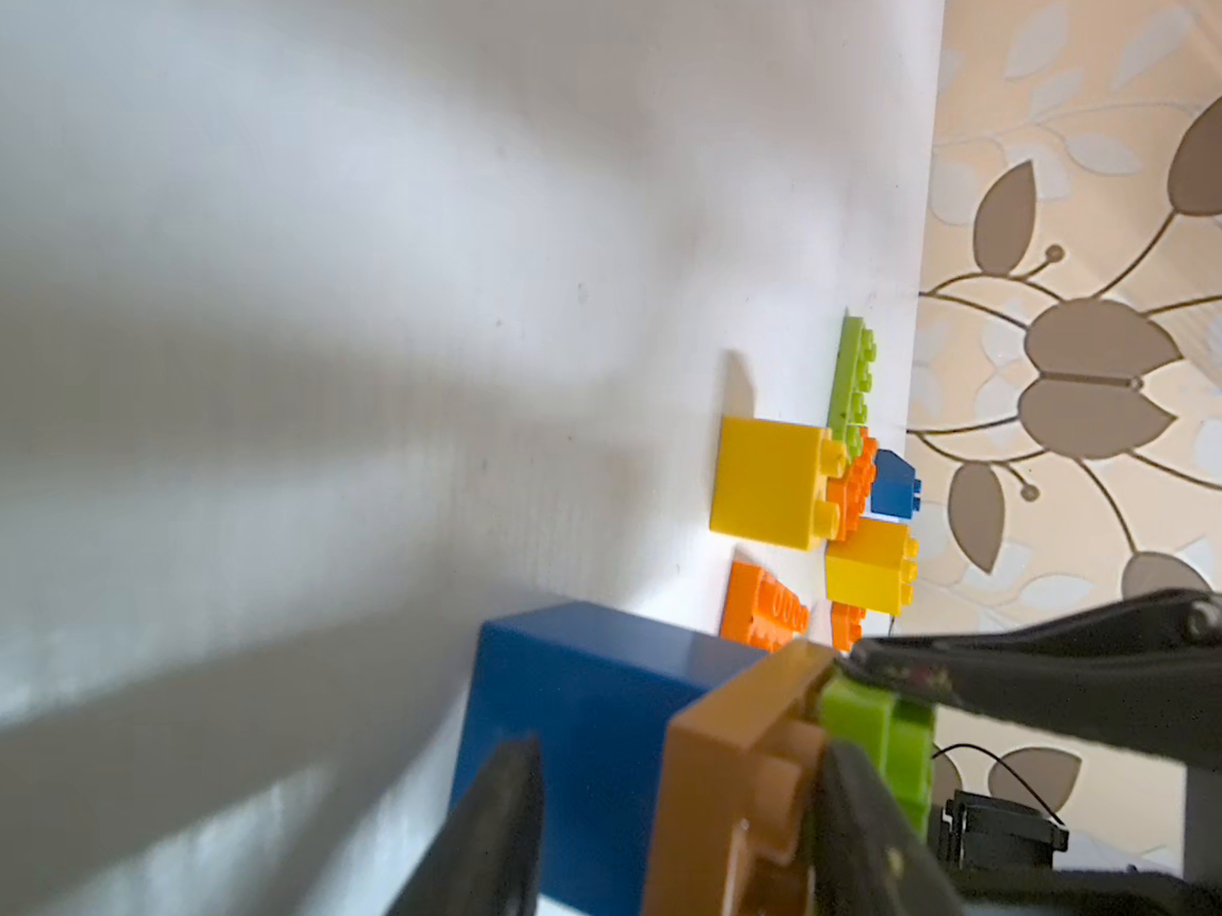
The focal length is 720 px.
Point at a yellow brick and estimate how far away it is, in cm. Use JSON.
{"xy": [776, 463], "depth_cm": 19.7}
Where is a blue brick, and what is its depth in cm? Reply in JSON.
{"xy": [584, 676], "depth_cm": 10.4}
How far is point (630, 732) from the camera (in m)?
0.101
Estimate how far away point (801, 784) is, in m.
0.083
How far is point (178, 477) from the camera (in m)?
0.065
